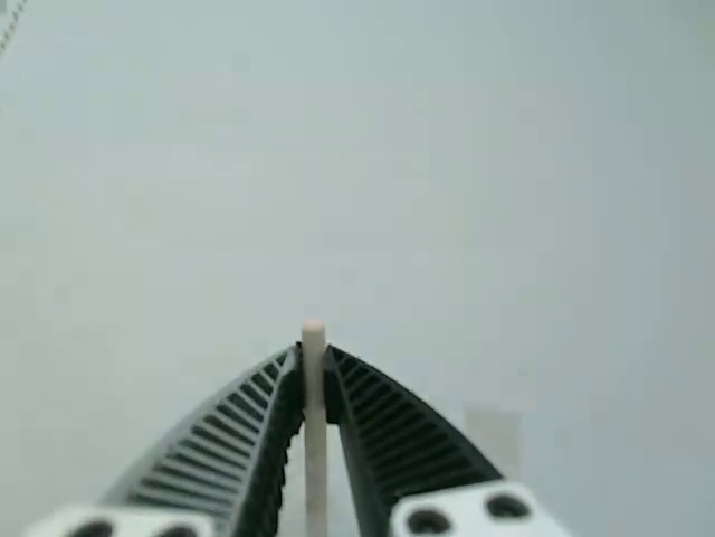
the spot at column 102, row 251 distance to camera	449 millimeters
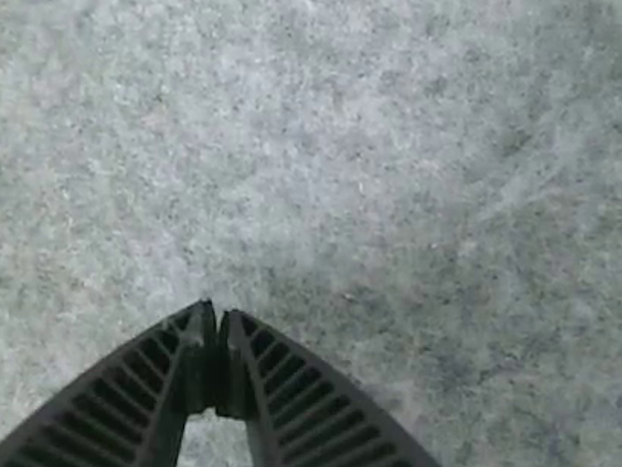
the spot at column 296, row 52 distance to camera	165 millimeters
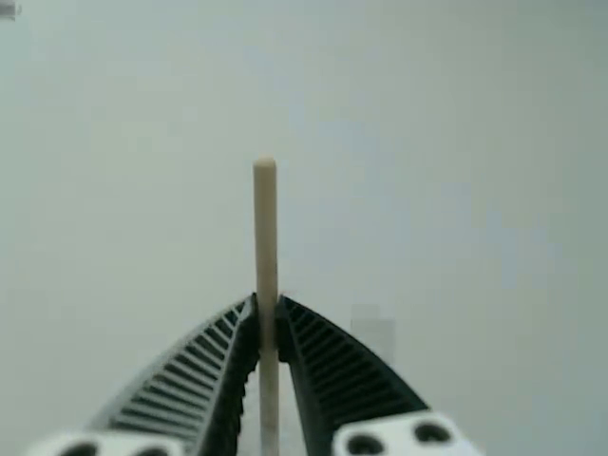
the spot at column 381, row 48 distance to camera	624 millimeters
